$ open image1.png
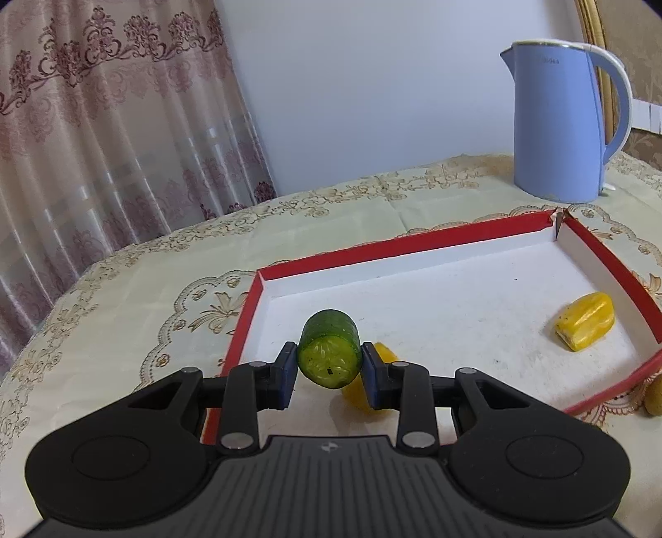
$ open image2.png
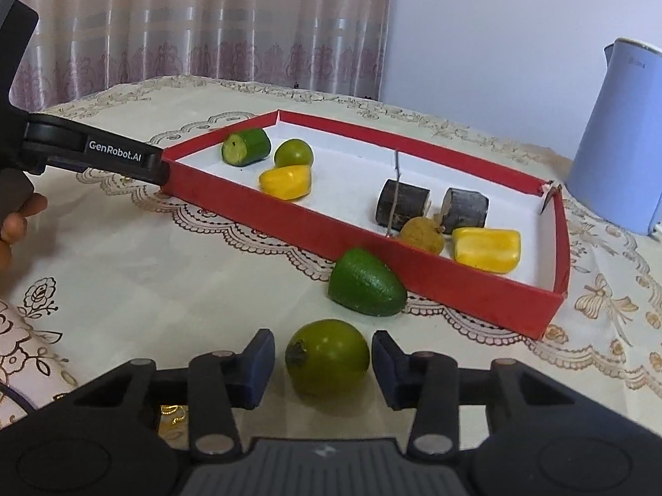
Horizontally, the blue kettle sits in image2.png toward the right.
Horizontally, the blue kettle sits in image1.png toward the right.
